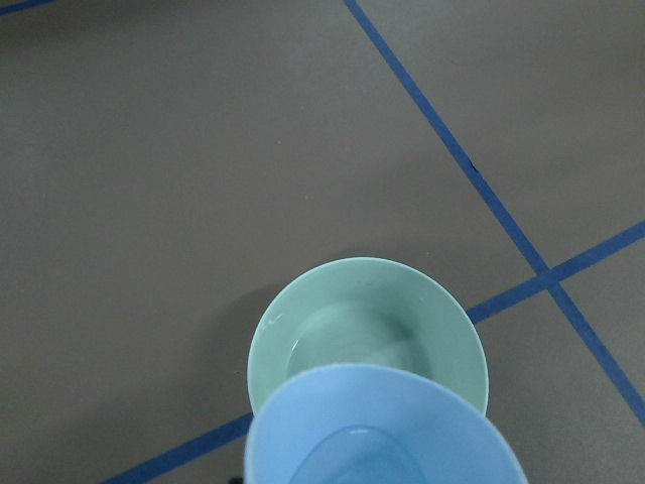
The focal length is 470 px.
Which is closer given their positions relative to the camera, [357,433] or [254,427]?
[254,427]

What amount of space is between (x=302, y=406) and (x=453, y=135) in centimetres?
25.2

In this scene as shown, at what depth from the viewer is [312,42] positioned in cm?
38.5

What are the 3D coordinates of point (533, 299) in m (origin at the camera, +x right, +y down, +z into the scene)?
(0.135, 0.038, 0.297)

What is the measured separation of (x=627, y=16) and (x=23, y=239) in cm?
51.6

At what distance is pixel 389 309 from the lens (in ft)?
0.905

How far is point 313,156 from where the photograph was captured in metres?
0.337

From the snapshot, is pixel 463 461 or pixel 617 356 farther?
pixel 617 356

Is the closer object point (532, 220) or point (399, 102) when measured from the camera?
point (532, 220)

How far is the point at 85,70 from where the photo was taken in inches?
14.36

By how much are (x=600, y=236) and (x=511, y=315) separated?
9.0cm

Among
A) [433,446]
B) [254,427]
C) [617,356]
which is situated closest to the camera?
[254,427]

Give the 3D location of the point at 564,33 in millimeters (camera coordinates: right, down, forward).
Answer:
(208, -177, 397)

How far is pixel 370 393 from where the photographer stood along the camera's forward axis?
171 mm

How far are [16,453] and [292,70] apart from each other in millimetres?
313

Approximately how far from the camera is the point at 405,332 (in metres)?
0.276

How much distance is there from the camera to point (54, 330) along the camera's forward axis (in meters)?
0.280

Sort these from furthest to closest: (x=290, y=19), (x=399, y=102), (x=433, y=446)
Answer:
(x=290, y=19)
(x=399, y=102)
(x=433, y=446)

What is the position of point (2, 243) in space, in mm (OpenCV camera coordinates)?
(-209, 2, 302)

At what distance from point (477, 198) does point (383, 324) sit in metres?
0.117

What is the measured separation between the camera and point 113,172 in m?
0.327

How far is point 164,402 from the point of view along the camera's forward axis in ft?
0.868

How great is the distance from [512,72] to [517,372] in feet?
0.789
